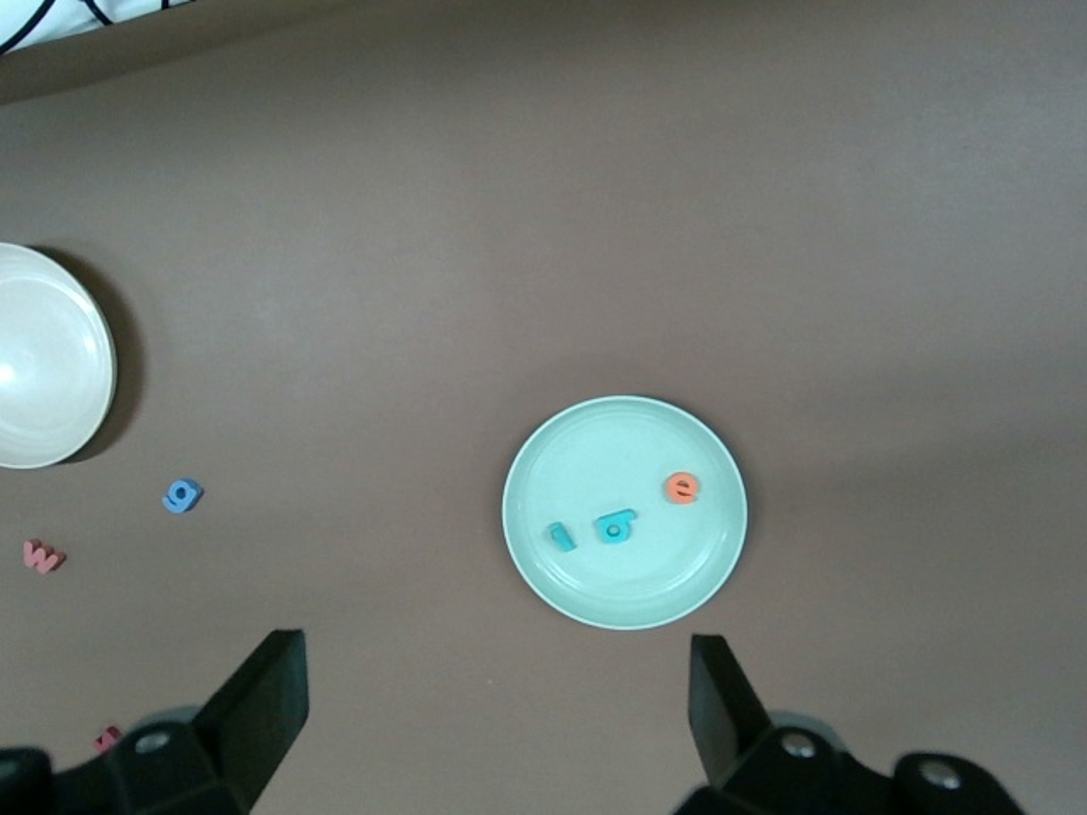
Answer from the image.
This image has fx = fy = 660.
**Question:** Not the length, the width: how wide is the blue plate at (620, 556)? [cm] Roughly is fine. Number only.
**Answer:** 20

